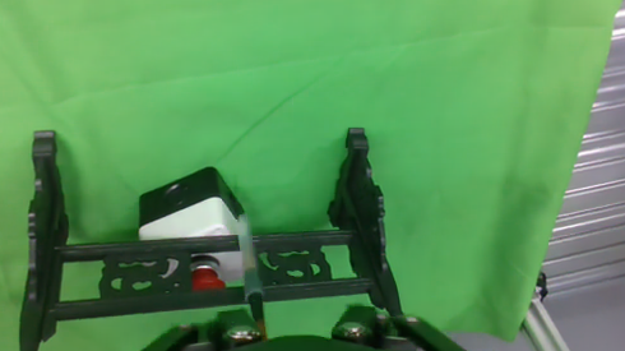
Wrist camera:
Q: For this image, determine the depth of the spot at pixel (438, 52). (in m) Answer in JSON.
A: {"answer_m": 0.459}
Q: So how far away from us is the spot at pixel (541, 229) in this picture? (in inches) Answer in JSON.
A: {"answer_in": 23.7}
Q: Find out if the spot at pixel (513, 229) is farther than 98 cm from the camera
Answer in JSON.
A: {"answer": false}
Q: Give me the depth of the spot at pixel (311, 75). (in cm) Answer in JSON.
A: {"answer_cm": 44.6}
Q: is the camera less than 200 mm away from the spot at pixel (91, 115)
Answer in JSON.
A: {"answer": false}
